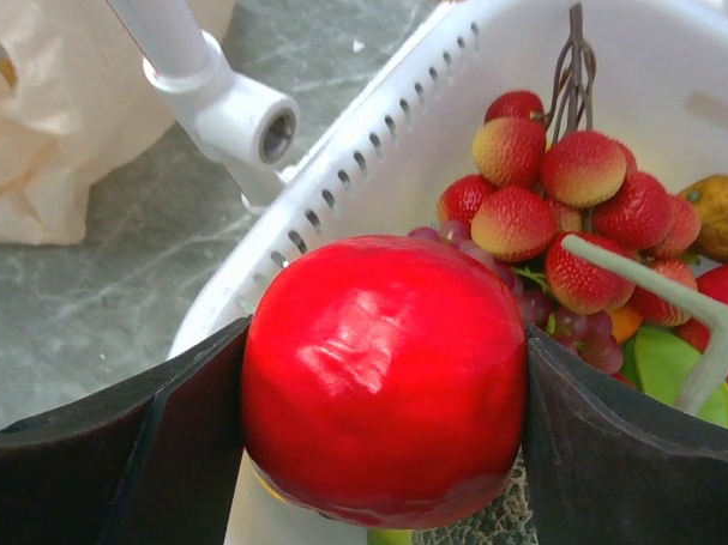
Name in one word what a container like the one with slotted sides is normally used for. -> Storage
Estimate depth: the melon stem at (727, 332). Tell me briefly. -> The camera is separated from the melon stem at (727, 332) by 14.4 cm.
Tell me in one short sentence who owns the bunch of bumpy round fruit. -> I can't tell from the photo who owns the fruit.
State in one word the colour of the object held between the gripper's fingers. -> Red
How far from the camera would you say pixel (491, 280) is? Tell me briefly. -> From the lens, pixel (491, 280) is about 13.2 cm away.
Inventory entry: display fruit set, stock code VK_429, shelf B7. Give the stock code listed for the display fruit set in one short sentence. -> The stock code is VK_429.
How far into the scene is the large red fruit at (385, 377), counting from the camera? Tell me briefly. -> Measured from the camera, the large red fruit at (385, 377) is 11.2 cm away.
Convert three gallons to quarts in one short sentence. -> Three gallons is 12 quarts.
